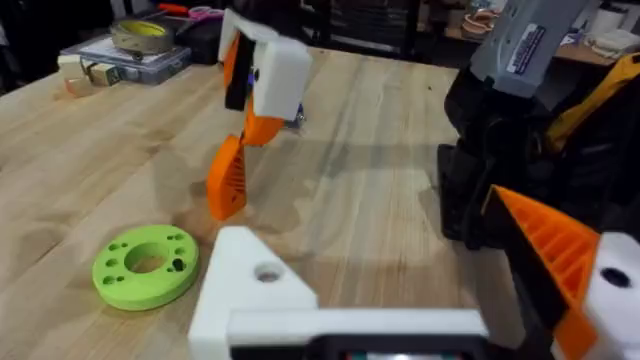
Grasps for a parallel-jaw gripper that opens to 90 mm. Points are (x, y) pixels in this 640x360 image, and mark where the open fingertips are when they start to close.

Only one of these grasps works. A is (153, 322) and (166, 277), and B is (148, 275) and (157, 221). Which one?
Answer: B

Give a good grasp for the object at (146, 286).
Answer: [[89, 307], [146, 268]]

